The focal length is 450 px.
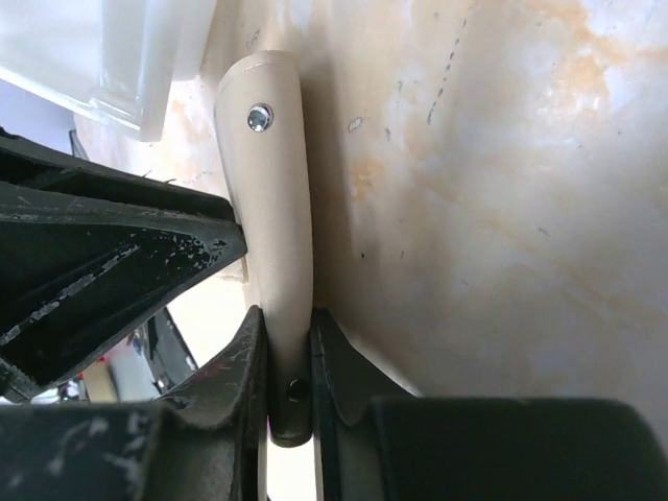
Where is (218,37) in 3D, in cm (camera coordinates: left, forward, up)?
(4.7, 17.9, 8.6)

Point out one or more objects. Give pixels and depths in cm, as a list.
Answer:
- snap stud (260, 117): 11.6 cm

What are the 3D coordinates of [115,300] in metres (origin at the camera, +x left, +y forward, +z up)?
(0.070, 0.141, -0.016)

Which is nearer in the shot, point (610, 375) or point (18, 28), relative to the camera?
point (610, 375)

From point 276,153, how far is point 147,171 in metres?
0.23

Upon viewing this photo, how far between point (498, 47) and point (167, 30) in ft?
0.35

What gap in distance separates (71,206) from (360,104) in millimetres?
84

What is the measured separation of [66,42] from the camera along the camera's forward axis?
176 millimetres

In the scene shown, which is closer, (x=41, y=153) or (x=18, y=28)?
(x=41, y=153)

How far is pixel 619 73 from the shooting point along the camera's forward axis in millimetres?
70

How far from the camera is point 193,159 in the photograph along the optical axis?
23.3 centimetres

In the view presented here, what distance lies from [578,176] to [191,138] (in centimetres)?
19.4

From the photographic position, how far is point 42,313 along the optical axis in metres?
0.13

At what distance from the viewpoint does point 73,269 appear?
5.14 inches

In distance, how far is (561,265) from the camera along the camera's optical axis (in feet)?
0.28

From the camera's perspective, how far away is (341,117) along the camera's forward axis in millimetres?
126

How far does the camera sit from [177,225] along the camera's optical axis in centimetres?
13.7

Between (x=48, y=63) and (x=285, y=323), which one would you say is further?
(x=48, y=63)
